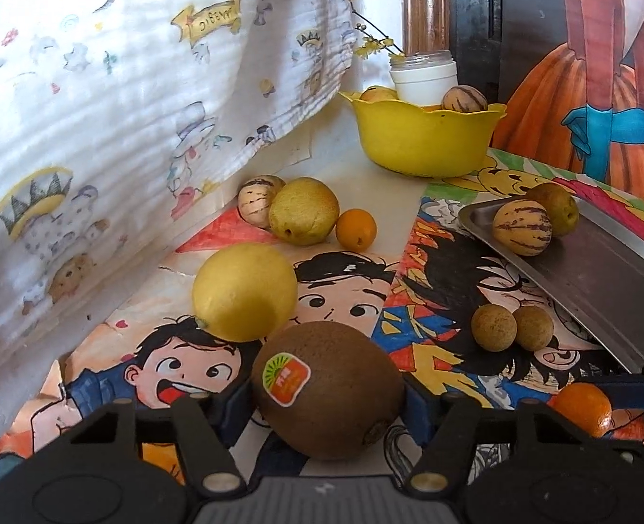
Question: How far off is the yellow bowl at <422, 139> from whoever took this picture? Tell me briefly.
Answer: Maybe 36.7 cm.

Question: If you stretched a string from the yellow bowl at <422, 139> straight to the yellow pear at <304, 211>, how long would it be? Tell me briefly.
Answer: 18.9 cm or so.

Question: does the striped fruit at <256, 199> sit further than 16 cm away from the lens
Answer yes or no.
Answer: yes

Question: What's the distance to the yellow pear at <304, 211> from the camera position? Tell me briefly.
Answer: It's 26.4 cm away.

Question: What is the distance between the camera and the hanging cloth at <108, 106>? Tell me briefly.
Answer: It's about 12.1 cm away.

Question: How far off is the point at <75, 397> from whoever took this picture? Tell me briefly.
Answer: That's 14.9 cm.

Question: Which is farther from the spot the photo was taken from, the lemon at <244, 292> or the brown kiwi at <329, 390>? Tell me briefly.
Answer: It would be the lemon.

